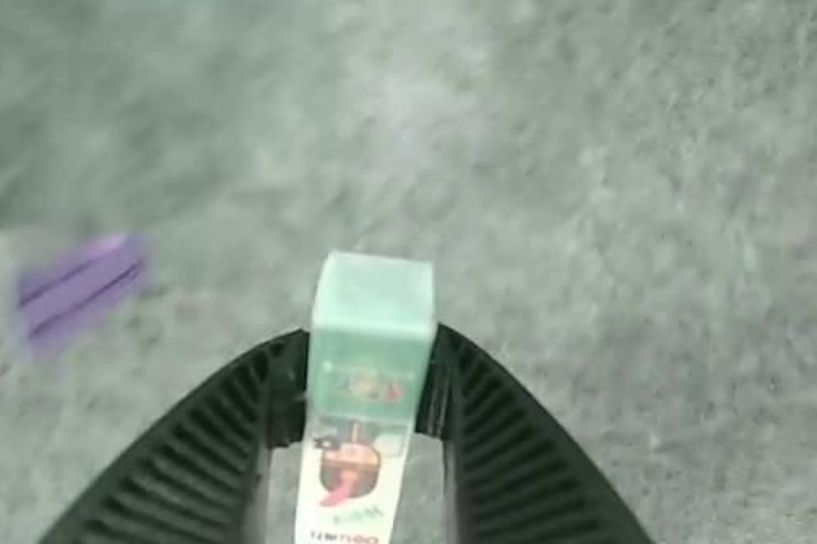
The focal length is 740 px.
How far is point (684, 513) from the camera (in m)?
0.266
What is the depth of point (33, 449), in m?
0.266
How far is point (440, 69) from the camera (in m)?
0.210
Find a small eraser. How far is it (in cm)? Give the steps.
Pixel: (372, 330)
Edge pixels: (308, 408), (414, 421)
Apparent size = √((414 − 308)² + (421 − 408)²) = 107 px
Actual size ≈ 1.8 cm
Distance from the camera = focal length × actual size / apparent size = 740 × 1.8 / 107 = 12.4 cm
